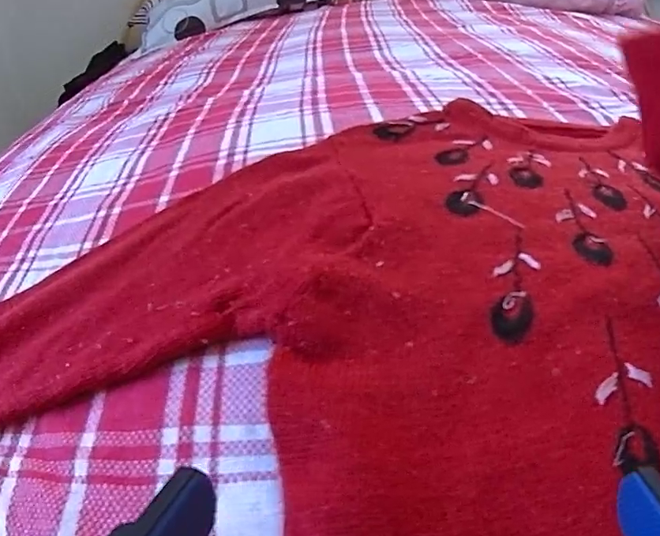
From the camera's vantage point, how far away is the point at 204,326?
20.7 cm

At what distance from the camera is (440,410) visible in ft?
0.519

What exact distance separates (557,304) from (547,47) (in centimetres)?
59.4

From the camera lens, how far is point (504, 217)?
0.812 ft

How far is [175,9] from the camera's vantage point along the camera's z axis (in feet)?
3.575

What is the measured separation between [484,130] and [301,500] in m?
0.293

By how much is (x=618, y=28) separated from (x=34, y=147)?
1.121 m

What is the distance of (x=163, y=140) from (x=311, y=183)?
229 millimetres

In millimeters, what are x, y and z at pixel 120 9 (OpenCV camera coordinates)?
(-831, -998, 1531)

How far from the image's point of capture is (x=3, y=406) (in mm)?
192

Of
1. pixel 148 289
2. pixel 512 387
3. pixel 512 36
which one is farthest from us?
pixel 512 36

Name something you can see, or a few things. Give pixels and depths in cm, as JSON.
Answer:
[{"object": "small red knitted sweater", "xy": [467, 349], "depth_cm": 17.8}, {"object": "checked bedspread", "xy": [128, 144], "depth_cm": 46.8}]

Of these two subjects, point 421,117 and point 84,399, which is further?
point 421,117

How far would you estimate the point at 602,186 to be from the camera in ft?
0.878

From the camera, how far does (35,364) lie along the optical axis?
21.2 cm

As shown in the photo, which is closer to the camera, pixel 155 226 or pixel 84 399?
pixel 84 399

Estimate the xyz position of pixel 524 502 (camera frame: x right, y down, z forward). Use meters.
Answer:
(0.057, 0.070, 0.124)

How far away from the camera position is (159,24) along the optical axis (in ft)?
3.590
